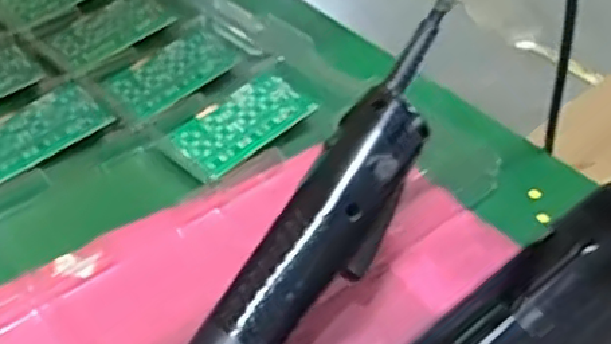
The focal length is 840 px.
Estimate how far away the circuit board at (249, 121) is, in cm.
52.2
